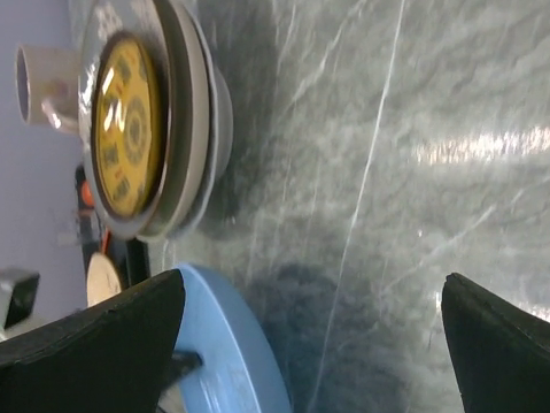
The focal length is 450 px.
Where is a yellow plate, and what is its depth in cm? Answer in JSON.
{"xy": [126, 140], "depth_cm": 38.5}
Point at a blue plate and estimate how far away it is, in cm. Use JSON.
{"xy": [237, 400], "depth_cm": 34.5}
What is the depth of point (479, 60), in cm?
20.9
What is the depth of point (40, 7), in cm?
76.8
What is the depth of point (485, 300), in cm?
11.3
